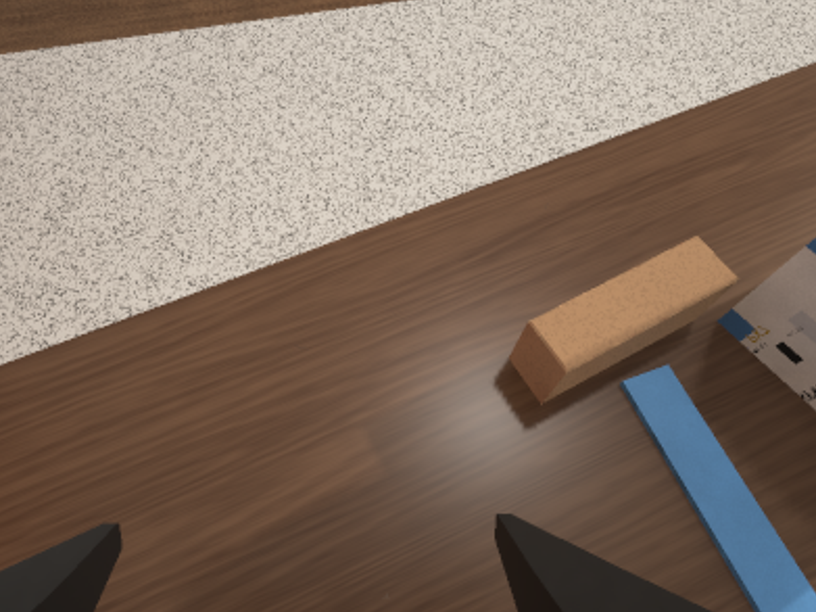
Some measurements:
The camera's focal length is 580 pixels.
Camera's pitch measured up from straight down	29 deg
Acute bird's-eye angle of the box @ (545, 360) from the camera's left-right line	30 deg
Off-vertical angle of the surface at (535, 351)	1 deg
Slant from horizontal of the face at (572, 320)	0 deg
